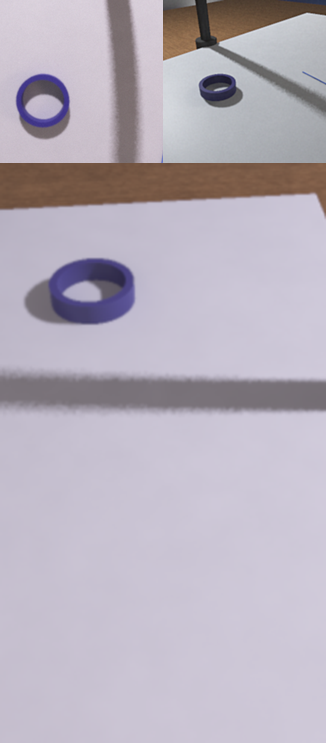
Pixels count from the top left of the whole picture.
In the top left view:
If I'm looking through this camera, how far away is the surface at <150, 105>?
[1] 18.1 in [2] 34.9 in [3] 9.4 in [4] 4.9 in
1
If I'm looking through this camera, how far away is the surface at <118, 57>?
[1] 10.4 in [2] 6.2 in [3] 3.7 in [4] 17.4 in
4
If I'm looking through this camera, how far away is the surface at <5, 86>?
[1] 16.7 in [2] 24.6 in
1
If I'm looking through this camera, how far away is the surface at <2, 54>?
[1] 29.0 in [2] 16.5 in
2
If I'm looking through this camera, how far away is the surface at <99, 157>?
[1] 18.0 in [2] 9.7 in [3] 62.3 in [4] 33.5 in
1
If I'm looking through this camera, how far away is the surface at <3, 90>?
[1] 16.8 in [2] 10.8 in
1
